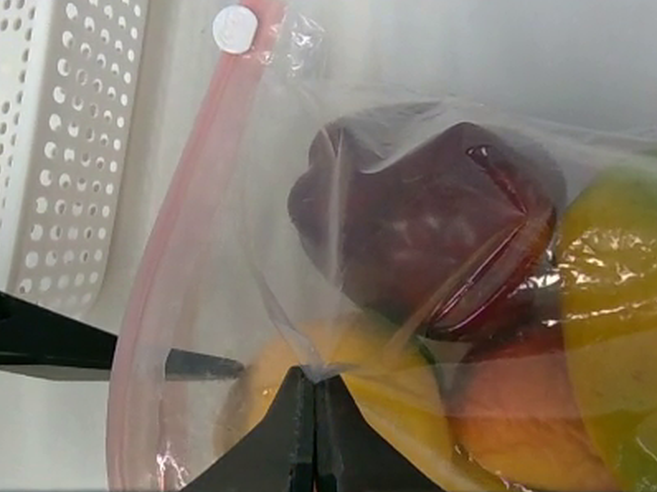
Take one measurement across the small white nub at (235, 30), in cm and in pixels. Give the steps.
Real size ≈ 1.5 cm
Edge pixels: (235, 5), (235, 53)
Size in the image = 53 - 5 = 48 px
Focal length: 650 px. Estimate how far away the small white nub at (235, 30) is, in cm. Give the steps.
Distance from the camera = focal length × real size / size in the image = 650 × 1.5 / 48 = 20.3 cm
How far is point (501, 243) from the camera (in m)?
0.181
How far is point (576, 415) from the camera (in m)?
0.174
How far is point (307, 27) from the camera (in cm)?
29.9
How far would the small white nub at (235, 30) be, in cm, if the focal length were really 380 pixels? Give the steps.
Distance from the camera = focal length × real size / size in the image = 380 × 1.5 / 48 = 11.9 cm
